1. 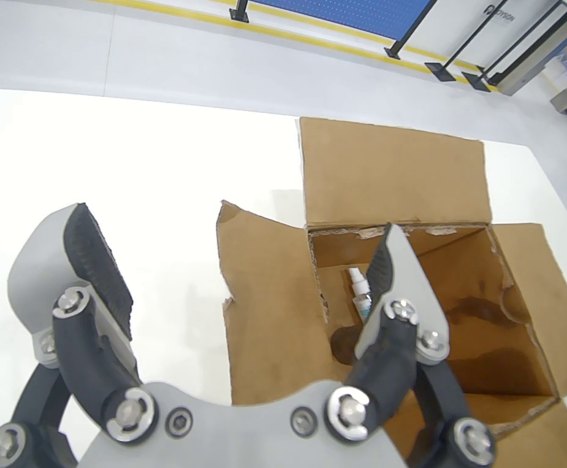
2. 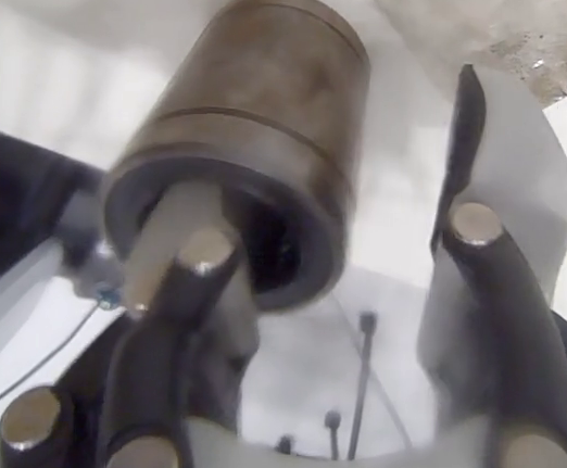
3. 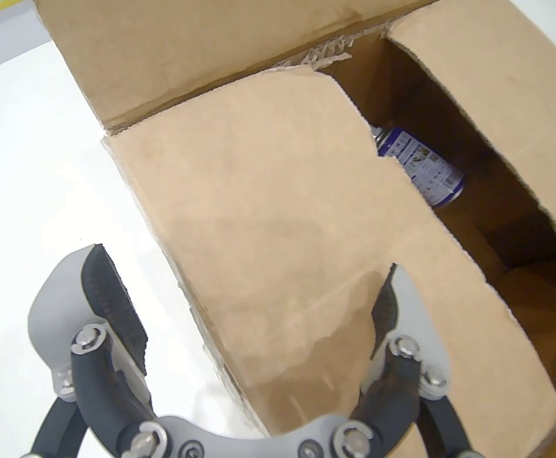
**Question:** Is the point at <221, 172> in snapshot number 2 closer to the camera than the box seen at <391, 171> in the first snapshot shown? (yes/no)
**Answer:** Yes.

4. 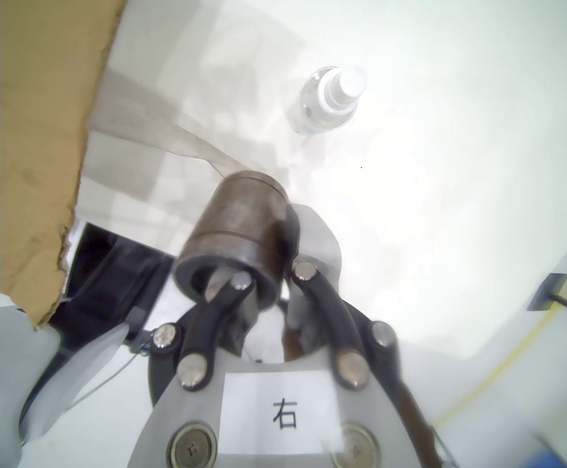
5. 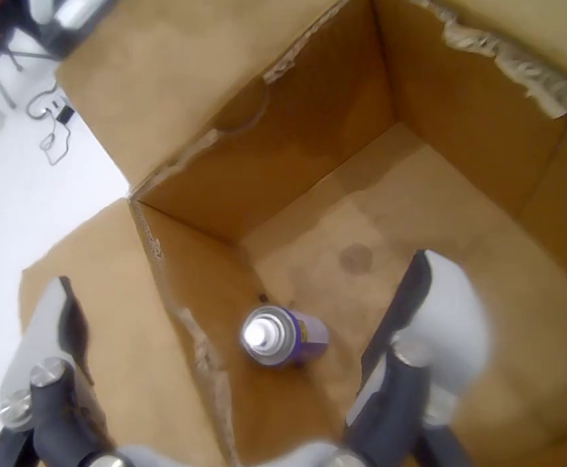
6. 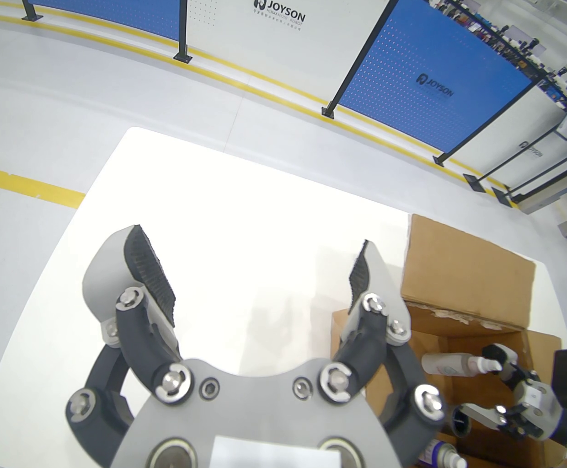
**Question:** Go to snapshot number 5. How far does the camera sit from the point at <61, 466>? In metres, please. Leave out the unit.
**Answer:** 0.06

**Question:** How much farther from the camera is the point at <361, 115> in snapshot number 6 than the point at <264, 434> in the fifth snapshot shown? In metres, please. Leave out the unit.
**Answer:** 2.11

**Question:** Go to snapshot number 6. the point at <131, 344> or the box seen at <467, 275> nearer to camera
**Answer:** point at <131, 344>

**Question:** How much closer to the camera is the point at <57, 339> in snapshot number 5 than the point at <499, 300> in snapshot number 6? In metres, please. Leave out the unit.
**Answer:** 0.27

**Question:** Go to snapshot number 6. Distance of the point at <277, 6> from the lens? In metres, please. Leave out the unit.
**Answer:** 1.57

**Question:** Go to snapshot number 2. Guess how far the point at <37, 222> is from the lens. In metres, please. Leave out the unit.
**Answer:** 0.76

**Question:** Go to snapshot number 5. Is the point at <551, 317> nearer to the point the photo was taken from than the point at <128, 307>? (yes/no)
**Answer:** No.

